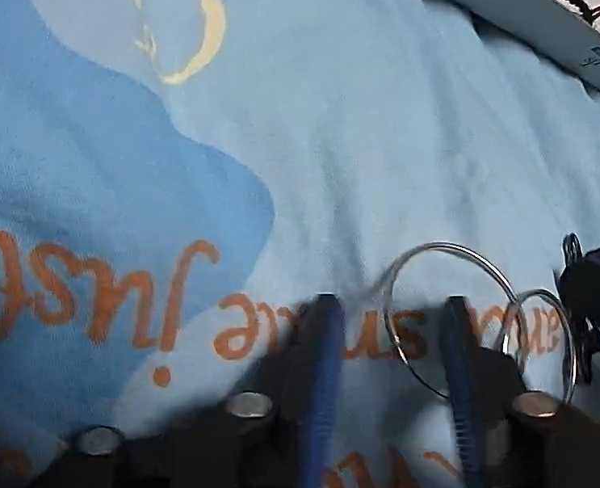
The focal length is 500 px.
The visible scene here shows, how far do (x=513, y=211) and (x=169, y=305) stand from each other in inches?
4.24

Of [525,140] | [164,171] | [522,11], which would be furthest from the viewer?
[522,11]

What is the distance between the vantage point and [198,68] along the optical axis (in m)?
0.113

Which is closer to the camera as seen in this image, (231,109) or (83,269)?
(83,269)

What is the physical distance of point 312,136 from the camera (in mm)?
122

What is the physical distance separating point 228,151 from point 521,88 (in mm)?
151

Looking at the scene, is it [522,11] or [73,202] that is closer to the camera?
[73,202]

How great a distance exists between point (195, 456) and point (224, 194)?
52 mm

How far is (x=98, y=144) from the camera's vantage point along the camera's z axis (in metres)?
0.085

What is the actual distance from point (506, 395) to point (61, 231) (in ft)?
0.259

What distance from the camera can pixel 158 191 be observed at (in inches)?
3.55

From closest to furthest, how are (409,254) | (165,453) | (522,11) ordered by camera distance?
1. (165,453)
2. (409,254)
3. (522,11)

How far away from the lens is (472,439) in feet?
0.241

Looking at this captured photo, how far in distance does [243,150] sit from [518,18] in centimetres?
16.8

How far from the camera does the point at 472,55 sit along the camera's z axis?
0.190 metres

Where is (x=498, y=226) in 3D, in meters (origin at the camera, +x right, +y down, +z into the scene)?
(0.056, -0.004, 0.135)

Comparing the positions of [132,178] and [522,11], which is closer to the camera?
[132,178]

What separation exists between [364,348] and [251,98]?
64 millimetres

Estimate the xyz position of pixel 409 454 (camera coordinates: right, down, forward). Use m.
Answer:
(0.022, 0.046, 0.099)

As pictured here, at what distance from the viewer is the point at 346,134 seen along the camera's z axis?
12.8 cm

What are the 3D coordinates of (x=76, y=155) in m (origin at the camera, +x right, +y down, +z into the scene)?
(-0.040, -0.014, 0.080)

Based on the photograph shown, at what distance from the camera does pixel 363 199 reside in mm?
118

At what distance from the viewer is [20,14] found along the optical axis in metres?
0.082
